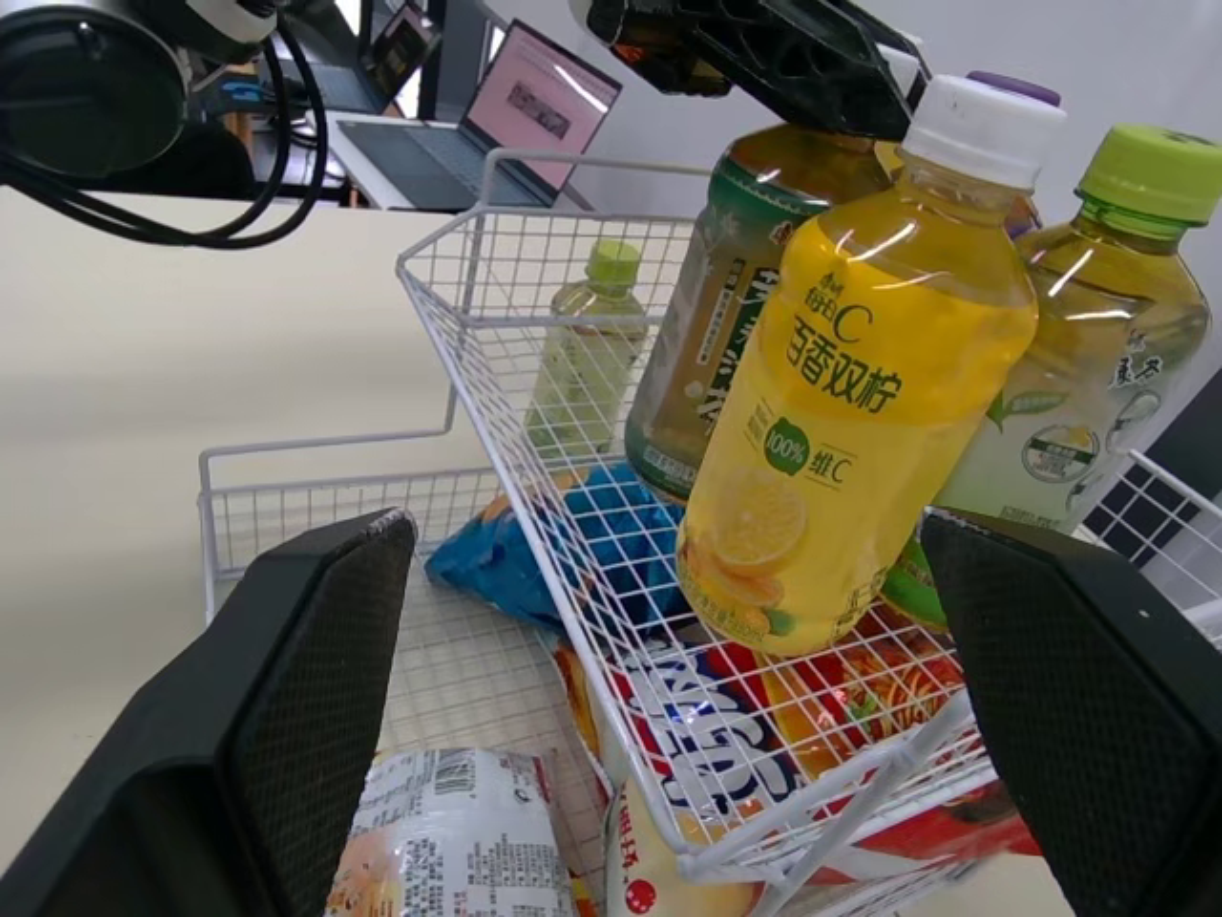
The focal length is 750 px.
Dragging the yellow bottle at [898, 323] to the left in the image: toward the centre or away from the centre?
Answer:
toward the centre
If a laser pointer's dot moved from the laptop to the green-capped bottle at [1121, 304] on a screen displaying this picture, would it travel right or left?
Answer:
right
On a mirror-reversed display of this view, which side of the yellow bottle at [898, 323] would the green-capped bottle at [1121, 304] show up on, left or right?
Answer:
left
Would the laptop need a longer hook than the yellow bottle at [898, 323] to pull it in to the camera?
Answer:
yes
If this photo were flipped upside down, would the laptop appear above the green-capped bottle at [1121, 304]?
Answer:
no
